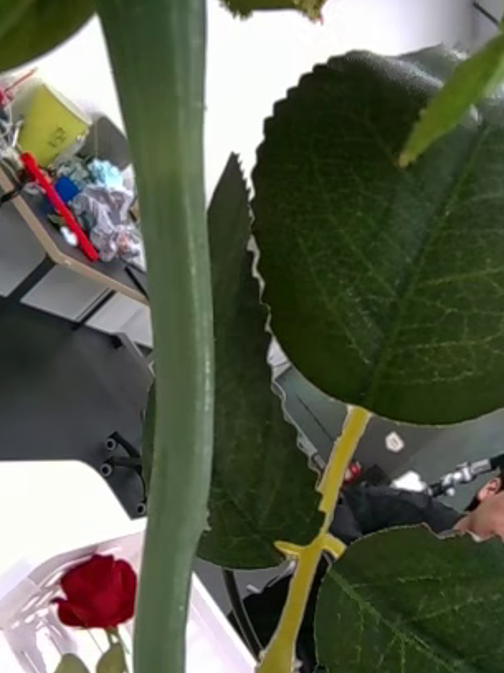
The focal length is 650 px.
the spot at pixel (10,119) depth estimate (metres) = 2.25
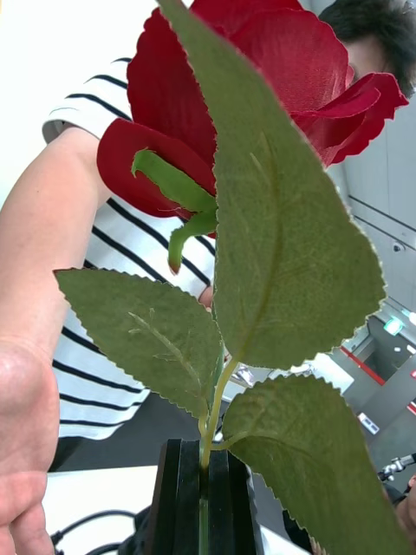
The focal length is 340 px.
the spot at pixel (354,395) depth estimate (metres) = 4.82
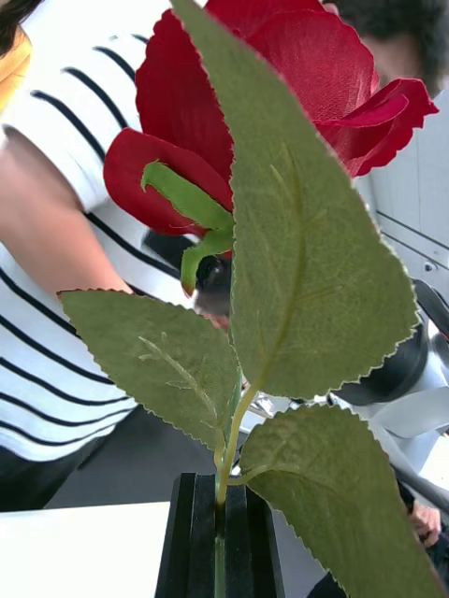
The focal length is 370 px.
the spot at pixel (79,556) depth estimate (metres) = 0.55
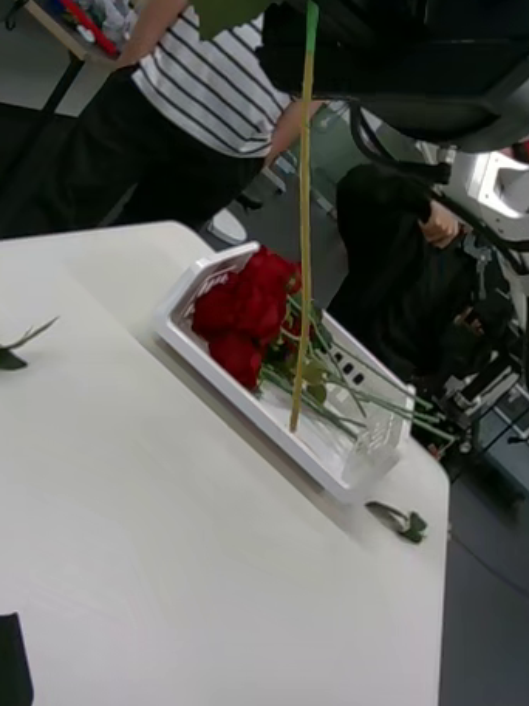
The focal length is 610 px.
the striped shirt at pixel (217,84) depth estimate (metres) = 1.26
